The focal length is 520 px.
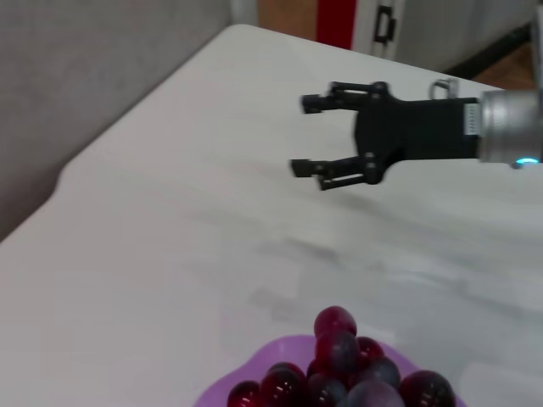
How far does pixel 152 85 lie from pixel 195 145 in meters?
0.143

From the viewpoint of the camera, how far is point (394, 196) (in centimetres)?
57.2

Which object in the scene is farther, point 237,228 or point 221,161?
point 221,161

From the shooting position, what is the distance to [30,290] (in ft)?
1.668

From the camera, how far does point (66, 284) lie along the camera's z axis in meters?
0.512

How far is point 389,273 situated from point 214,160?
251mm

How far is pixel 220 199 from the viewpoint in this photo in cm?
58.4

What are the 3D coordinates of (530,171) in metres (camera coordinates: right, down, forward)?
(0.298, -0.038, 0.588)

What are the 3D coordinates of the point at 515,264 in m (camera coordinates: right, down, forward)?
(0.241, 0.057, 0.505)

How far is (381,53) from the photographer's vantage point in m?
1.101

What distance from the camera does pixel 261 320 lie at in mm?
477

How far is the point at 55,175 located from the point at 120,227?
0.441ft

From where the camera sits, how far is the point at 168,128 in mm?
674

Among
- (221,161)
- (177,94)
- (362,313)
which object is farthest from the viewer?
(177,94)

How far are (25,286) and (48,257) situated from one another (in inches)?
1.47

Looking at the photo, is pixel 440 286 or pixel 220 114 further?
pixel 220 114

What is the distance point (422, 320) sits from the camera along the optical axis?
469 mm

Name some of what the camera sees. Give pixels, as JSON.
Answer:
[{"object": "grape", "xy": [339, 375]}]
